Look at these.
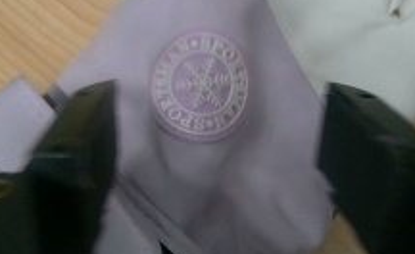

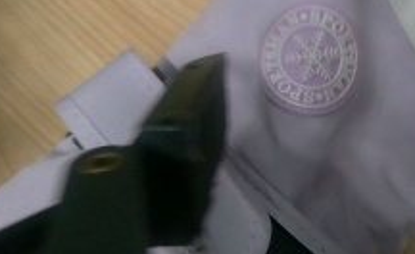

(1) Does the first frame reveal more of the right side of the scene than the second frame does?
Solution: Yes.
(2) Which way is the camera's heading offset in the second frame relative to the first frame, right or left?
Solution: Left.
